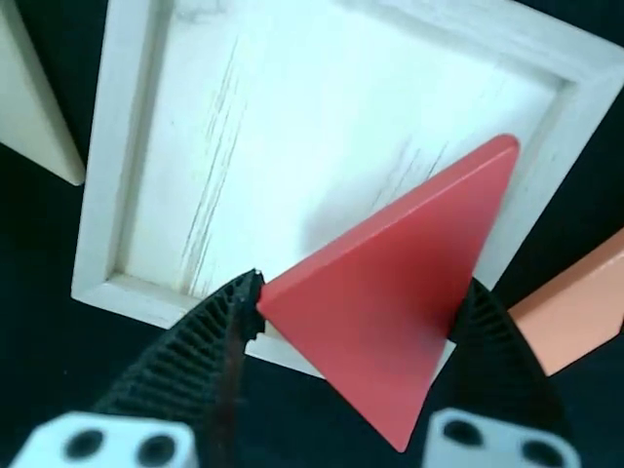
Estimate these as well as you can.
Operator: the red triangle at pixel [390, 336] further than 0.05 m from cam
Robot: Yes.
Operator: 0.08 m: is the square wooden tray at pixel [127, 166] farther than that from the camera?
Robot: Yes.
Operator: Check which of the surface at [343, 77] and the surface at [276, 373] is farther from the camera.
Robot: surface at [276, 373]
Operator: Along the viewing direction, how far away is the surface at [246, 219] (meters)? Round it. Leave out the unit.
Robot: 0.14
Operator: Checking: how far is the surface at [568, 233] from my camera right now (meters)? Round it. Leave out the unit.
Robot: 0.13
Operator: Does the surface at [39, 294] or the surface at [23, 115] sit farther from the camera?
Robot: surface at [39, 294]
